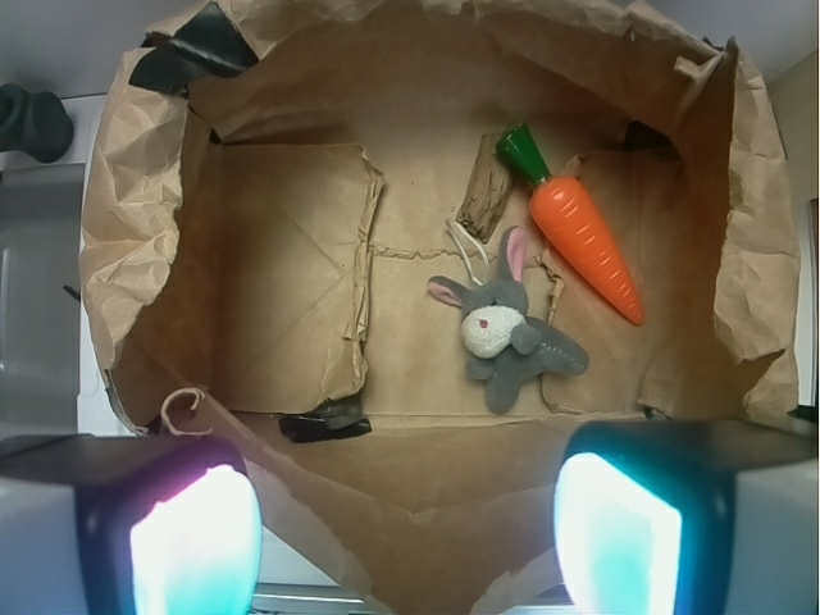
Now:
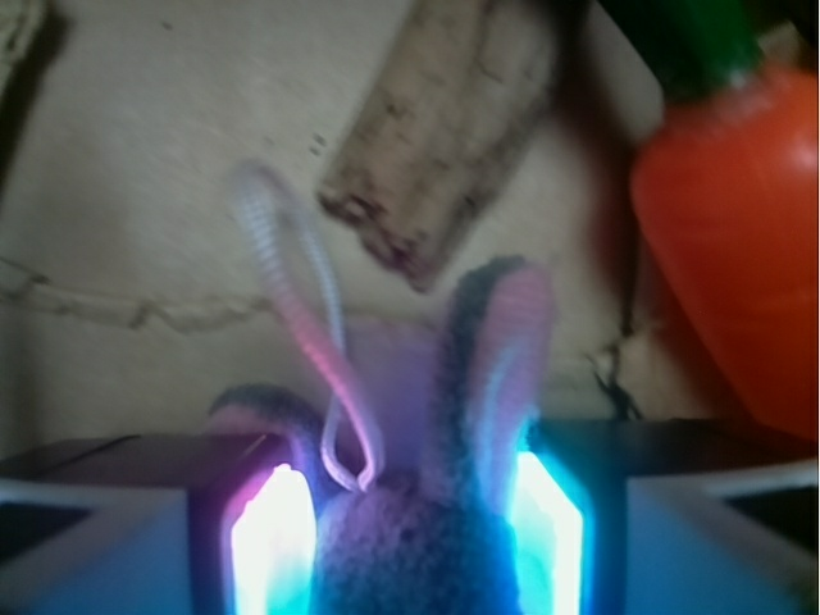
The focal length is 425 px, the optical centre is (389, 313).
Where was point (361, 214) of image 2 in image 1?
[467, 224]
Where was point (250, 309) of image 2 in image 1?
[440, 252]
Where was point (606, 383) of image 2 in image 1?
[542, 264]
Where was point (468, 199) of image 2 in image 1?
[493, 217]
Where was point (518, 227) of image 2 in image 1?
[509, 223]
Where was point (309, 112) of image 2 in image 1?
[450, 200]
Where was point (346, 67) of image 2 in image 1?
[458, 188]
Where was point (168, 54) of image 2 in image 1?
[414, 191]
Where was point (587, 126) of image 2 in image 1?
[526, 192]
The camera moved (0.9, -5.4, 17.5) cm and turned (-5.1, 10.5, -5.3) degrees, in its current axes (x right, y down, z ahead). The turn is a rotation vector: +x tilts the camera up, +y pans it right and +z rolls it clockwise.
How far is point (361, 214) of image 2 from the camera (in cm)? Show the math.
Match in image 1: (467, 224)
Lens distortion: small
With the camera's turn undone = (467, 224) rotated by (5.1, -10.5, 5.3) degrees = (399, 190)
Parallax in x = 399 - 361 = 38 px
Pixels from centre = 399 - 389 = 10 px
Depth = (focal length × move right - pixels from centre × move ahead) / parallax = (425 × 0.9 - 10 × 17.5) / 38 = (382.5 - 175) / 38 = 207.5 / 38 = 5.5 cm
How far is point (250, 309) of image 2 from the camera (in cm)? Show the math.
Match in image 1: (440, 252)
Lens distortion: small
With the camera's turn undone = (440, 252) rotated by (5.1, -10.5, 5.3) degrees = (369, 215)
Parallax in x = 369 - 250 = 119 px
Pixels from centre = 369 - 389 = -20 px
Depth = (focal length × move right - pixels from centre × move ahead) / parallax = (425 × 0.9 - (-20) × 17.5) / 119 = (382.5 - (-350)) / 119 = 732.5 / 119 = 6.2 cm
